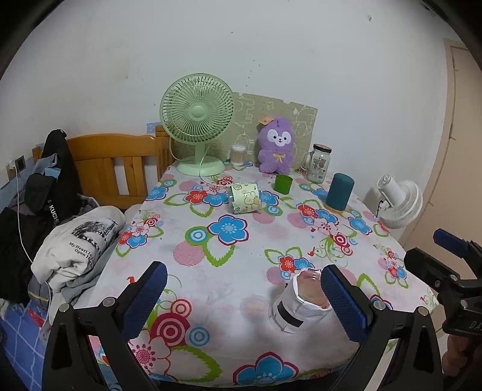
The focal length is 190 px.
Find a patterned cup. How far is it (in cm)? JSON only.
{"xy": [245, 198], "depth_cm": 40.1}
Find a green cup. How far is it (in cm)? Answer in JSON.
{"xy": [283, 184], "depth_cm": 52.8}
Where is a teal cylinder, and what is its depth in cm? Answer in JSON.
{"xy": [339, 194], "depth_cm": 46.7}
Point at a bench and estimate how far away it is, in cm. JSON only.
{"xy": [114, 143], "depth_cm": 59.7}
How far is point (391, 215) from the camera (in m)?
0.712
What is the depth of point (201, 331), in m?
0.196
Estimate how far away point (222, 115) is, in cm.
47.0
